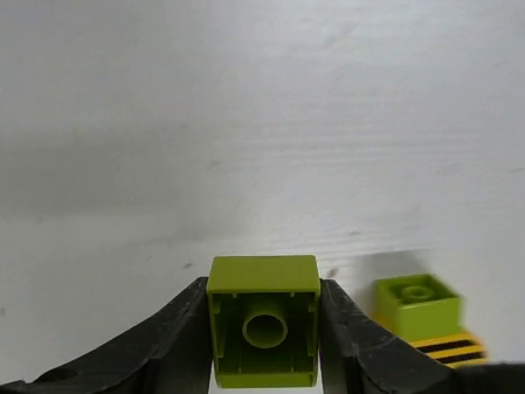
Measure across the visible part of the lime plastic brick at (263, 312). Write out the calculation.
Real span ~ 3.9 cm
Opposite edges: (263, 257), (265, 388)
Span in pixels = sqrt((265 - 263)**2 + (388 - 257)**2) = 131 px
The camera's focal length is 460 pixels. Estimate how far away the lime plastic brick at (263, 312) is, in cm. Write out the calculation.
Distance from the camera = focal length * real span / span in pixels = 460 * 3.9 / 131 = 13.7 cm
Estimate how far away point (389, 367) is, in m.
0.076
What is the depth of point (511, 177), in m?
0.230
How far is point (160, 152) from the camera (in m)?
0.196
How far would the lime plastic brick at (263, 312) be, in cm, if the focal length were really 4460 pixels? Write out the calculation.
Distance from the camera = focal length * real span / span in pixels = 4460 * 3.9 / 131 = 132.8 cm
